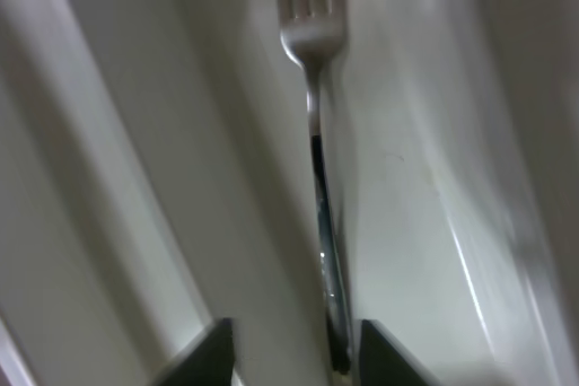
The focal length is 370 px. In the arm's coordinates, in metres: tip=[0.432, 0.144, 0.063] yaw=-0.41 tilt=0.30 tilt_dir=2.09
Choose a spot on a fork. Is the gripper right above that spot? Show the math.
Fork: at (312, 18)
Where the gripper would land: (330, 244)
Error right in the picture ≈ -0.010 m
Error up in the picture ≈ 0.091 m
Picture right, in the arm's axes = (cos(yaw), sin(yaw)) = (cos(-0.41), sin(-0.41)) = (0.917, -0.399)
Picture up, in the arm's axes = (-sin(yaw), cos(yaw)) = (0.399, 0.917)
Move = error right * picture right + error up * picture up = -0.010 * (0.917, -0.399) + 0.091 * (0.399, 0.917) = (0.027, 0.087) m
Target = tip + move = (0.432, 0.144) + (0.027, 0.087) = (0.459, 0.231) m
Length of the move = sqrt(0.027^2 + 0.087^2) = 0.091 m
Lined up (within 0.02 m)? 0.091 >= 0.02, so no
